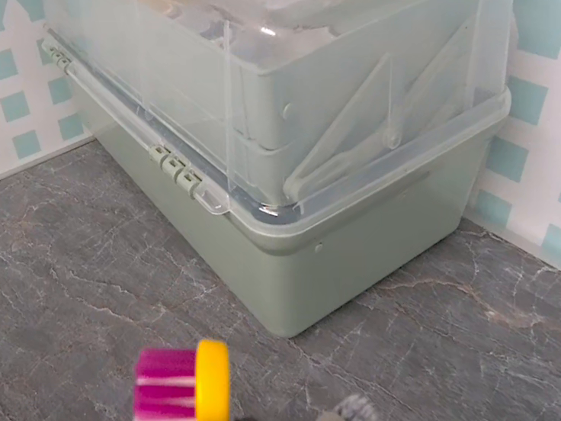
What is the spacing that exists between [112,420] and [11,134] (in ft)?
1.169

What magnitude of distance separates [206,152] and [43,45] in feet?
1.074

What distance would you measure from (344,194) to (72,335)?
0.899 feet

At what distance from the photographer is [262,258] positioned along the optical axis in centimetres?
35.4

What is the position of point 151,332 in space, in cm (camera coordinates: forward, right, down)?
(43.3, -11.3, 9.7)

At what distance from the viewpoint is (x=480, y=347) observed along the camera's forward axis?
42.9 centimetres

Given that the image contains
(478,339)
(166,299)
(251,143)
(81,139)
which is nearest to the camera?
(251,143)

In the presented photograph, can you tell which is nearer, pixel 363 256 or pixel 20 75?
pixel 363 256

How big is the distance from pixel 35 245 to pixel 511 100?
486 mm

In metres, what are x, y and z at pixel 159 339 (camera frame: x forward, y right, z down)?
(0.424, -0.103, 0.100)

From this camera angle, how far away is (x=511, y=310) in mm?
459

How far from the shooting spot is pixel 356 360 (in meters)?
0.402

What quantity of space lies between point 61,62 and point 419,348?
438 mm

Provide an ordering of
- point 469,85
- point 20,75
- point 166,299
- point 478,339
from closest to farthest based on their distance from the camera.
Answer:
point 469,85
point 478,339
point 166,299
point 20,75

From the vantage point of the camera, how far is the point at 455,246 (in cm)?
50.7

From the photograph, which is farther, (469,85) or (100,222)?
(100,222)

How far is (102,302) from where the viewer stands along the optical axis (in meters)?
0.477

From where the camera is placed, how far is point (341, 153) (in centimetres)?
33.0

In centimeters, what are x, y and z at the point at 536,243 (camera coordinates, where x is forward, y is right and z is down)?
(47.2, 21.1, 2.4)

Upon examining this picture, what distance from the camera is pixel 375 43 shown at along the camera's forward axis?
1.060 feet

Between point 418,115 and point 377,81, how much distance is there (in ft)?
0.171

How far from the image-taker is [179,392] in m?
0.079

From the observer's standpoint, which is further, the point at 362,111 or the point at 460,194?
the point at 460,194
